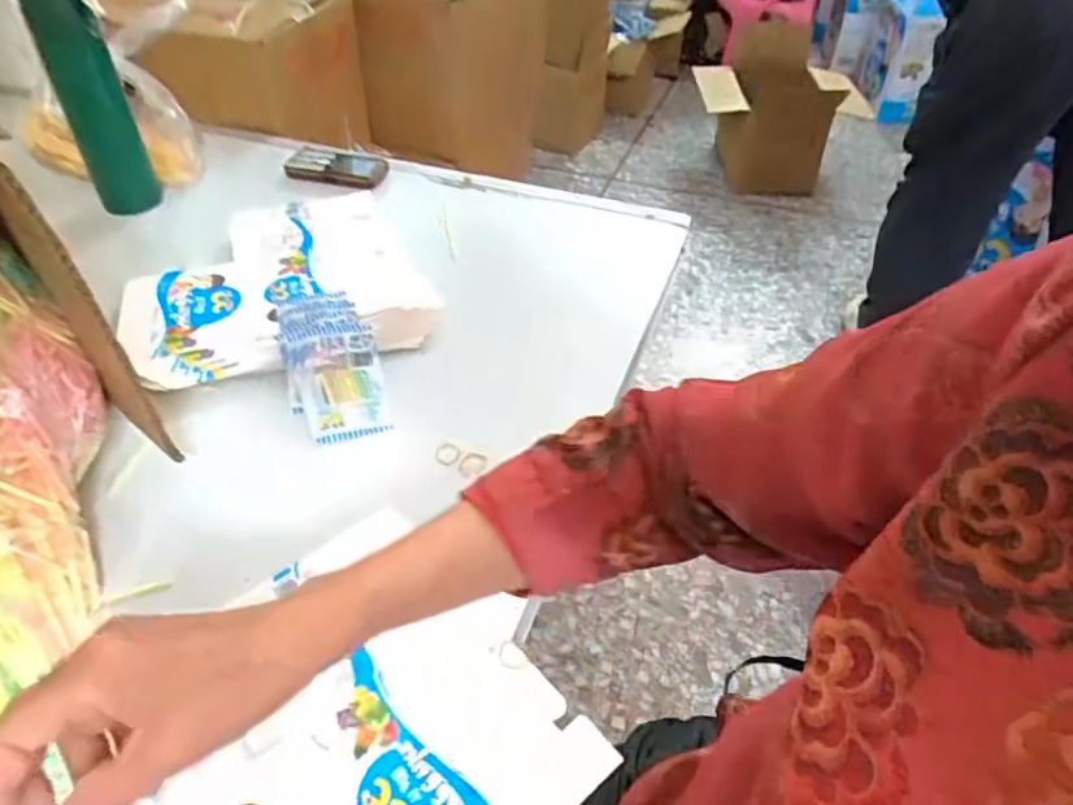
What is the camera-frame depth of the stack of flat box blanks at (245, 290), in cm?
74.4
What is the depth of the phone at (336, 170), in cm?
93.1
